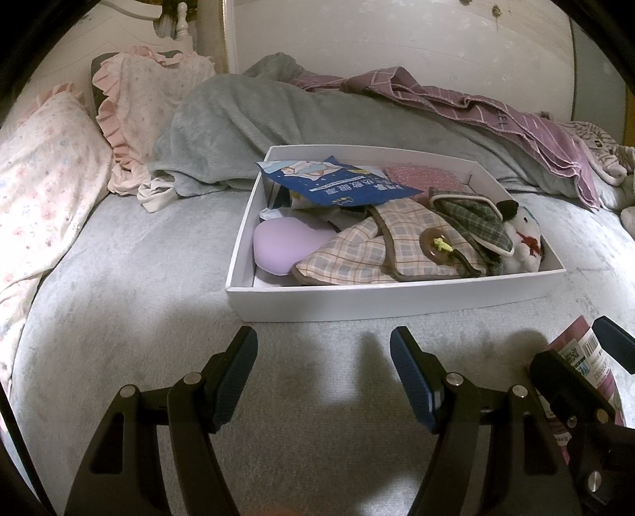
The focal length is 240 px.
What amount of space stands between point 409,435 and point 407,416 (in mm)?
11

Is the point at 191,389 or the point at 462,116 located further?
the point at 462,116

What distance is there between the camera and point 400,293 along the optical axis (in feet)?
0.426

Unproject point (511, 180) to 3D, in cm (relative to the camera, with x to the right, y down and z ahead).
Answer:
(30.2, -13.8, 28.4)

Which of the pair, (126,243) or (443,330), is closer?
(443,330)

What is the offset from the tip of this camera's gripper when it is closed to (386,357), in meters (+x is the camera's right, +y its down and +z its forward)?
(0.038, 0.019, 0.001)

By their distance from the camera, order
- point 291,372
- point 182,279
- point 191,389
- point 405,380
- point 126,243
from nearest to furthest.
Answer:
point 191,389 < point 405,380 < point 291,372 < point 182,279 < point 126,243

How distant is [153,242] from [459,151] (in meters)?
0.390

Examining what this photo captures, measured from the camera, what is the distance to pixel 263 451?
9.4cm

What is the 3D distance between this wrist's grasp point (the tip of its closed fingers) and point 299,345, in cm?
2.2

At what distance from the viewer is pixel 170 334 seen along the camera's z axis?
0.144m

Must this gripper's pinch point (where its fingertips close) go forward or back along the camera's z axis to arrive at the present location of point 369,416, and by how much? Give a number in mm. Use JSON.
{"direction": "back", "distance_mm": 24}

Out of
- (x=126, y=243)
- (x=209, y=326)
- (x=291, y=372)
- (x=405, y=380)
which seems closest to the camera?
(x=405, y=380)

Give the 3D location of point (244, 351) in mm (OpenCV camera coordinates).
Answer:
(-33, 36, 94)

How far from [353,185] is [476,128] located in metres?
0.241

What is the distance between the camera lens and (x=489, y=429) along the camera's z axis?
8.9 centimetres

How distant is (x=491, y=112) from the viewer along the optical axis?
0.234 metres

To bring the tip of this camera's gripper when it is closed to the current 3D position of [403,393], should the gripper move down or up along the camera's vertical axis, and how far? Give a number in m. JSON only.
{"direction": "down", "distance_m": 0.035}

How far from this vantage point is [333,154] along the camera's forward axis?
0.256 metres

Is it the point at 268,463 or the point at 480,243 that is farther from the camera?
the point at 480,243

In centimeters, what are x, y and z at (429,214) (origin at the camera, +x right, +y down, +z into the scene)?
(7.4, -3.5, 15.4)

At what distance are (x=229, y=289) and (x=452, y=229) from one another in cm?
14.3

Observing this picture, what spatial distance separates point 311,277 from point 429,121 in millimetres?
265

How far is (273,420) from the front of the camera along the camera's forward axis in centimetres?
10.7

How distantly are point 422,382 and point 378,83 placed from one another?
334 millimetres

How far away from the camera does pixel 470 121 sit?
240 millimetres

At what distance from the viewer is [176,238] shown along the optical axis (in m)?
0.230
